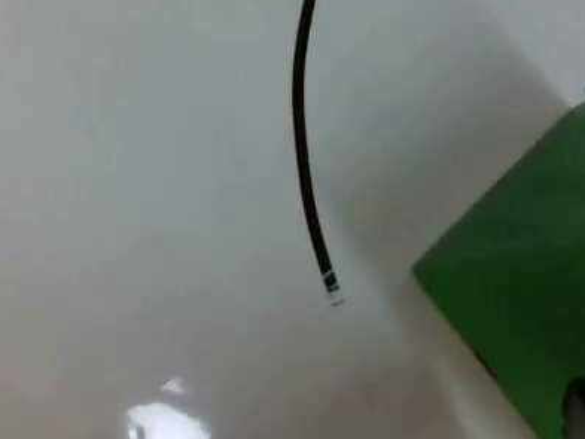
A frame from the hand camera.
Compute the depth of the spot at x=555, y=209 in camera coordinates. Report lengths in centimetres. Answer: 13 cm
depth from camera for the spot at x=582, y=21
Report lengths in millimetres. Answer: 179 mm
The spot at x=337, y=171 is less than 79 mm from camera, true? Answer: no
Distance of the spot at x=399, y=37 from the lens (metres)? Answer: 0.16 m
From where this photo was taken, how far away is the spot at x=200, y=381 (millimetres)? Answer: 137 mm
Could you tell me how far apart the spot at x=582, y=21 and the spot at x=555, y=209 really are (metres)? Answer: 0.07 m
